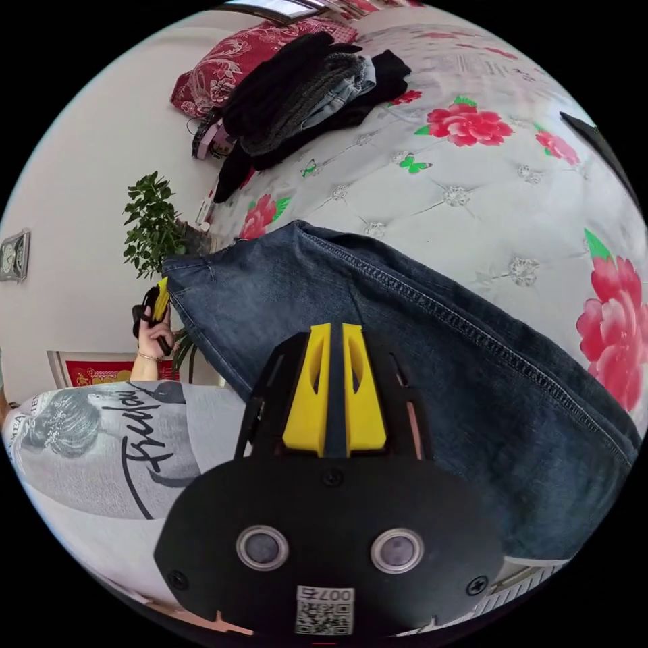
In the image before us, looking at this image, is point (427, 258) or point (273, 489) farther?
point (427, 258)

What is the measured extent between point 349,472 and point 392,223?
0.38m

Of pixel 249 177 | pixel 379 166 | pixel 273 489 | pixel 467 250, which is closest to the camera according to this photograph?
pixel 273 489

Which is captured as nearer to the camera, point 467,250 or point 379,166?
point 467,250

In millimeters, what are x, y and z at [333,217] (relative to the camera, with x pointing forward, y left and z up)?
(407, -23, 278)

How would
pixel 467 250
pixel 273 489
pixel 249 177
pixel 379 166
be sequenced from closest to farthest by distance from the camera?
pixel 273 489
pixel 467 250
pixel 379 166
pixel 249 177

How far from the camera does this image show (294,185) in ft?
1.73

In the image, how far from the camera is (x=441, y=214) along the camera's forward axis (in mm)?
253

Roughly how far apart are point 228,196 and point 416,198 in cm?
129.0

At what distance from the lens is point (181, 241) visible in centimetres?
81.2

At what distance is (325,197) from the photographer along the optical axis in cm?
43.1

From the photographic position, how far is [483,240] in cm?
21.1

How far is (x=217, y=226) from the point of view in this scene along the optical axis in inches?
42.76

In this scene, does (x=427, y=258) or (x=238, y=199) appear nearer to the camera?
(x=427, y=258)

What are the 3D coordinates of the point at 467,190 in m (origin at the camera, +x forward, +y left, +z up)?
(0.217, -0.251, 0.247)

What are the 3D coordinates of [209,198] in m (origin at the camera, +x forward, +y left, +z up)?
(1.182, 0.953, 1.126)

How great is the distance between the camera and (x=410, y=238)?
29.1cm

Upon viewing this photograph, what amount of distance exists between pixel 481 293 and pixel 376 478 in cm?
29.3

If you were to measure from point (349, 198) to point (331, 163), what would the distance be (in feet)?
0.63

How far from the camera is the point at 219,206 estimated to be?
3.749ft

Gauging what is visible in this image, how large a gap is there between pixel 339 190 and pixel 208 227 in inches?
54.96

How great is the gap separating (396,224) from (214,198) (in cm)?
144.0

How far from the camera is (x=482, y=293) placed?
0.22 metres
